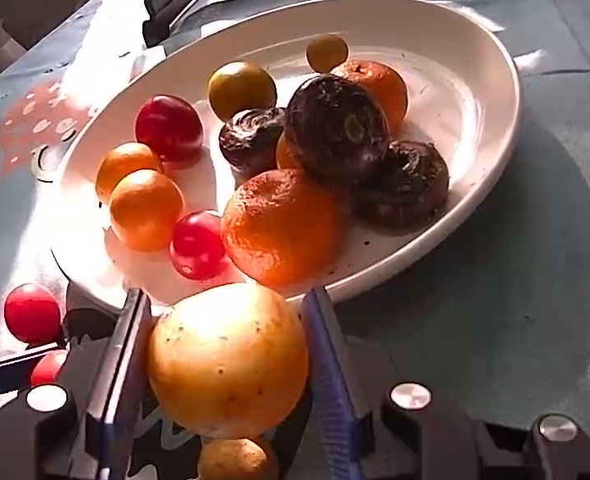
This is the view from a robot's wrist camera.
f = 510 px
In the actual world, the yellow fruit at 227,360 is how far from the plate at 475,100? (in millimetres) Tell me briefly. That's roughly 192 millimetres.
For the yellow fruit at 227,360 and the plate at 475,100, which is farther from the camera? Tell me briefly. It's the plate.
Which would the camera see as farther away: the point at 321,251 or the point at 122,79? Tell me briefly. That's the point at 122,79.
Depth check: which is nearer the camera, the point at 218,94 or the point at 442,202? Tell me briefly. The nearer one is the point at 442,202.
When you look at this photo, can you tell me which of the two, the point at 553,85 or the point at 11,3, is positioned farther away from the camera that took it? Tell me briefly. The more distant is the point at 11,3.
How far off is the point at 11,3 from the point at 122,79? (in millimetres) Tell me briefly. Close to 1259 millimetres.
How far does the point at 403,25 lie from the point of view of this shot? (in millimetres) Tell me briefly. It's roughly 288 millimetres from the lens.
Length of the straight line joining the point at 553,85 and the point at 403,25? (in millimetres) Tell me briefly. It comes to 102 millimetres.
